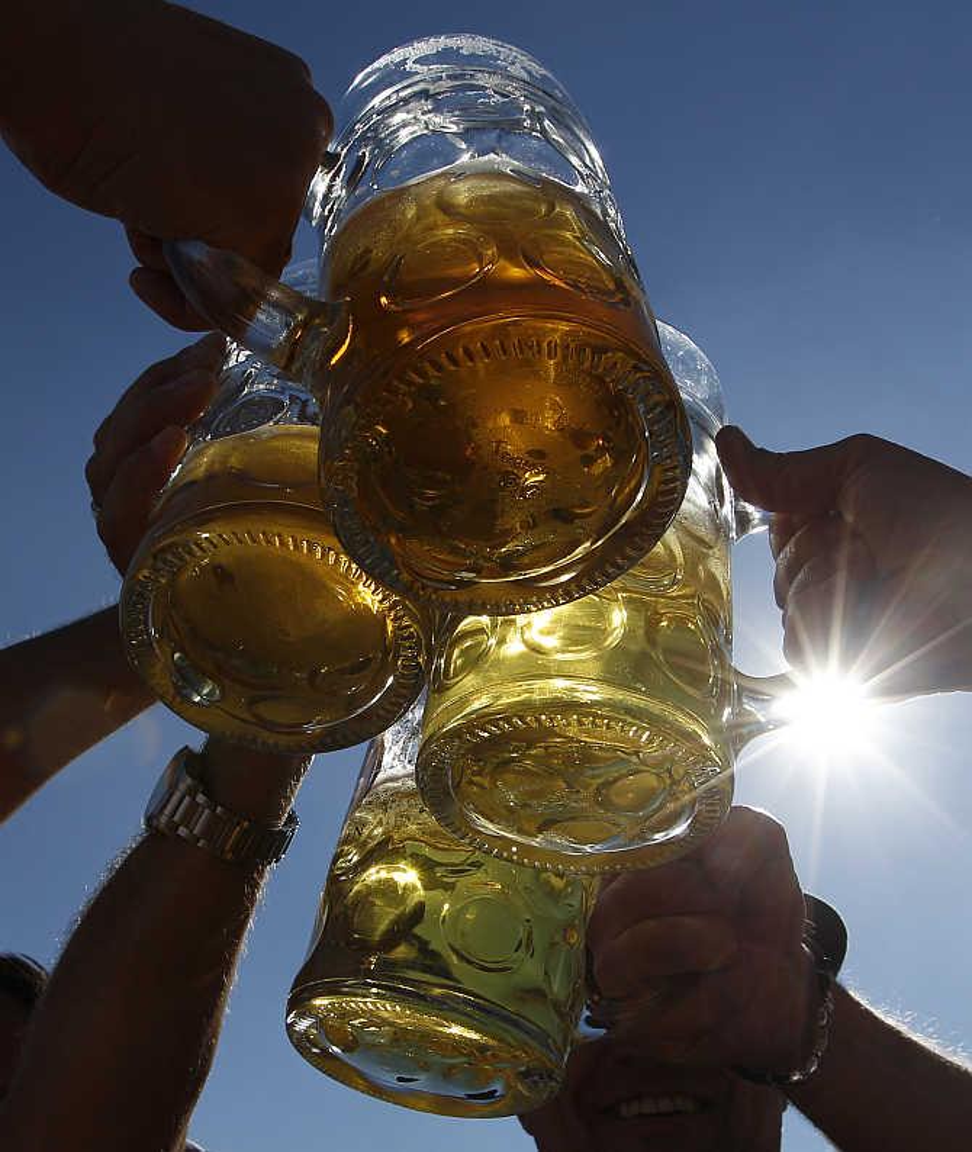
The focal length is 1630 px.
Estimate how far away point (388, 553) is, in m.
0.473
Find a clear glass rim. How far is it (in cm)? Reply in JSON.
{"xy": [469, 50], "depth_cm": 62.9}
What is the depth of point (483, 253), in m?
0.461
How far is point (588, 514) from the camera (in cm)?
47.9
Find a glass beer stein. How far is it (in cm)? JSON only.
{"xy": [469, 337], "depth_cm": 44.1}
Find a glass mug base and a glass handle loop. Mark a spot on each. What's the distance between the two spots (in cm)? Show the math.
Glass mug base: pixel (508, 463), depth ≈ 46.8 cm
Glass handle loop: pixel (260, 309), depth ≈ 47.6 cm
Offset in the image plane ≈ 8.6 cm
Depth offset = 47.6 - 46.8 = 0.8 cm
Total distance = √(offset in the image plane² + depth offset²) = √(8.6² + 0.8²) = 8.6 cm
